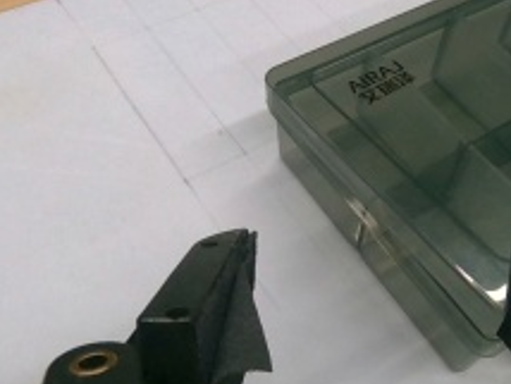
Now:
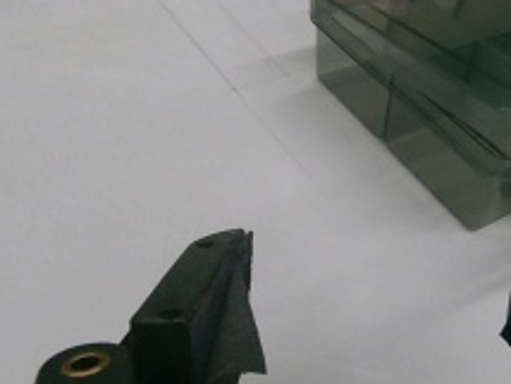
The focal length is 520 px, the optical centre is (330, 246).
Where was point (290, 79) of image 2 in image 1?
[249, 160]
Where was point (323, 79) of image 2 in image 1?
[286, 160]
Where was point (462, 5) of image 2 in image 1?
[444, 63]
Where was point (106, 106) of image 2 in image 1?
[37, 216]
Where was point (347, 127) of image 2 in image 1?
[316, 229]
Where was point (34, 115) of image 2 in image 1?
out of view
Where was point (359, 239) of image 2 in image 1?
out of view
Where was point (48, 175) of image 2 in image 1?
out of view
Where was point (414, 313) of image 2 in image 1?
out of view
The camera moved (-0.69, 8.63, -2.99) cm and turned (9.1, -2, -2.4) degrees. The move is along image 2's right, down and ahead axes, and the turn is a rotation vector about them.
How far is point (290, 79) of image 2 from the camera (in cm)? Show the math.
Match in image 1: (249, 160)
Lens distortion: small
Corrected for the turn = (249, 160) rotated by (-9.1, 2, 2.4) degrees = (270, 241)
Disparity in y = 241 - 79 = 162 px
Pixels from centre = 241 - 246 = -5 px
Depth = (focal length * move down - pixels from centre * move ahead) / disparity = (520 * 8.63 - (-5) * (-2.99)) / 162 = (4487.6 - 14.95) / 162 = 4472.65 / 162 = 27.6 cm
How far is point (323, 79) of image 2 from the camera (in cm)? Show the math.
Match in image 1: (286, 160)
Lens distortion: small
Corrected for the turn = (286, 160) rotated by (-9.1, 2, 2.4) degrees = (307, 242)
Disparity in y = 242 - 79 = 163 px
Pixels from centre = 242 - 246 = -4 px
Depth = (focal length * move down - pixels from centre * move ahead) / disparity = (520 * 8.63 - (-4) * (-2.99)) / 163 = (4487.6 - 11.96) / 163 = 4475.64 / 163 = 27.5 cm
